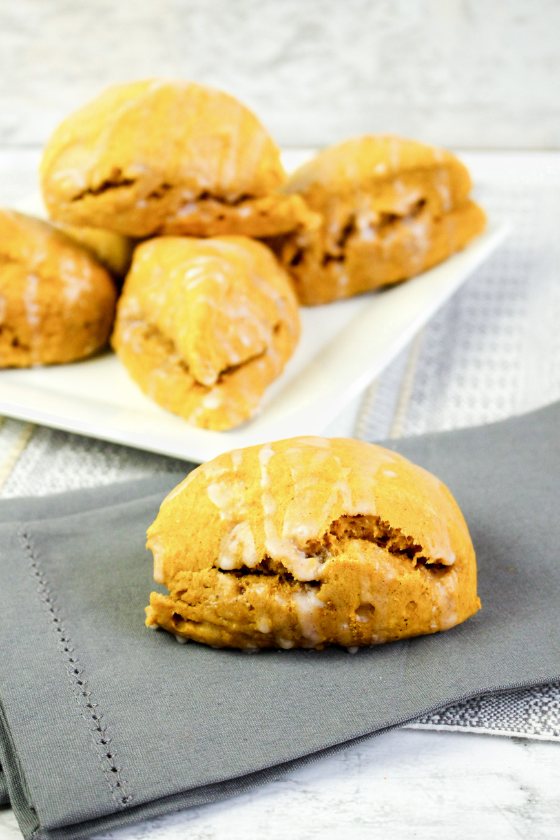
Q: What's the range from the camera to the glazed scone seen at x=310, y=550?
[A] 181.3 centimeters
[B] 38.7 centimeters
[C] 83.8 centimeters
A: B
